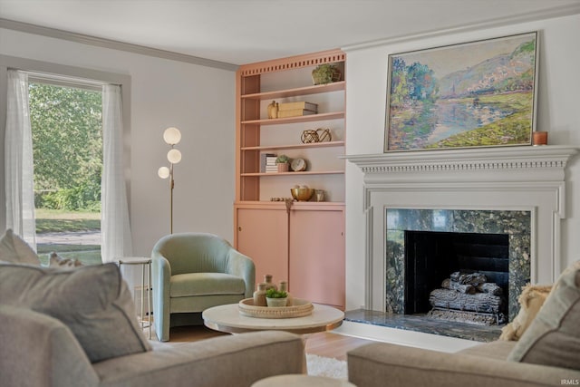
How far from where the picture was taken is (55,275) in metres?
2.12

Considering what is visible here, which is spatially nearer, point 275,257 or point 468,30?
point 468,30

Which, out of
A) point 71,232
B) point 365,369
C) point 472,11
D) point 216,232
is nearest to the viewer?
point 365,369

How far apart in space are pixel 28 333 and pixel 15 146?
3.73 metres

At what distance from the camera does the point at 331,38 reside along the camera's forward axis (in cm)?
586

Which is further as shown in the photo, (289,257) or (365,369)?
(289,257)

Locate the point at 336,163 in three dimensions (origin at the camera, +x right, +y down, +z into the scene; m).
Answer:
(0.47, -0.30, 6.62)

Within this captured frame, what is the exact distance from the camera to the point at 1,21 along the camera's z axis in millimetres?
5250

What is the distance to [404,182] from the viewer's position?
5688 millimetres

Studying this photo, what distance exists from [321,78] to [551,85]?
224 centimetres

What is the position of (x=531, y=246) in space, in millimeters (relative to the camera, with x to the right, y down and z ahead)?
(1821, 403, 4984)

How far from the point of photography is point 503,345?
2904 millimetres

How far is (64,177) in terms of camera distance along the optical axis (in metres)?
5.82

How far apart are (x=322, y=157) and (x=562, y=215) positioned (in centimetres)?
259

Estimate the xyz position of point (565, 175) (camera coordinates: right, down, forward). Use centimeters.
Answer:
(202, -13, 486)

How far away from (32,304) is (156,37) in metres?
4.16

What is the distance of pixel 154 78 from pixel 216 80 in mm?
789

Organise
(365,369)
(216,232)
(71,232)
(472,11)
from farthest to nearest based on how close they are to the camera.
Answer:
(216,232)
(71,232)
(472,11)
(365,369)

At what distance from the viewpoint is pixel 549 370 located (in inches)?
77.1

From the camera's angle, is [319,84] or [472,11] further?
[319,84]

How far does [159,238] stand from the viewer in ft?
21.1

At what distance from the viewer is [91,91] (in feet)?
19.7

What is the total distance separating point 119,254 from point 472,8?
366 cm
